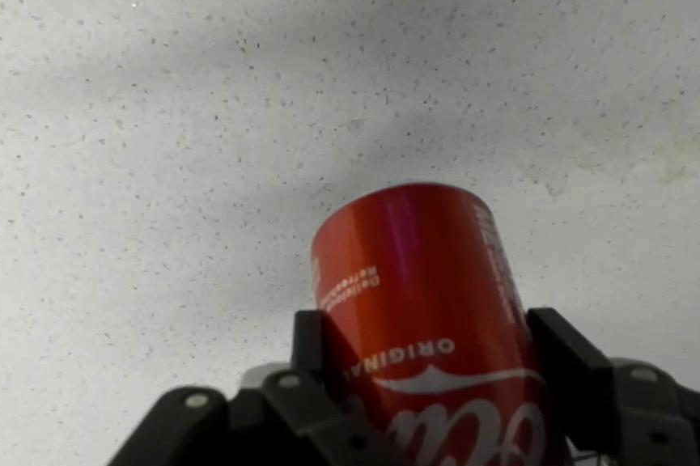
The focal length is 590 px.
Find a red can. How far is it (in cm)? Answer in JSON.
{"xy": [426, 337], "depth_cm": 13.7}
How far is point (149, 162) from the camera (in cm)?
34.1
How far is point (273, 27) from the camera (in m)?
0.311
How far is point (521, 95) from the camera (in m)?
0.359
